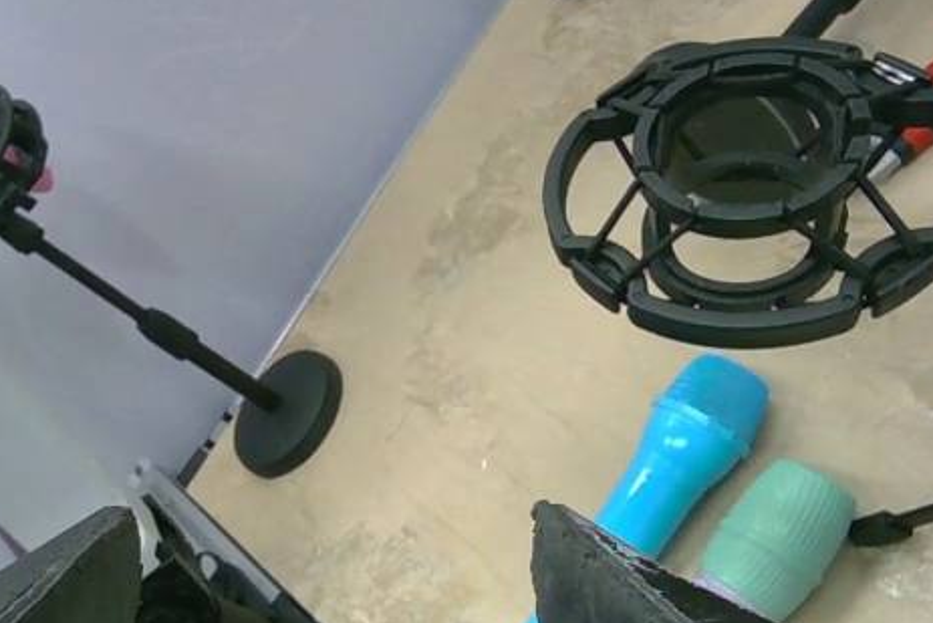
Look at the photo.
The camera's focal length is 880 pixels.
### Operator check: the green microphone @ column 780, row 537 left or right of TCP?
Right

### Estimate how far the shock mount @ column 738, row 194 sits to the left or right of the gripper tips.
Right: 10.2 cm

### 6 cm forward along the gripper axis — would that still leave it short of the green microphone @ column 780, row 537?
Yes

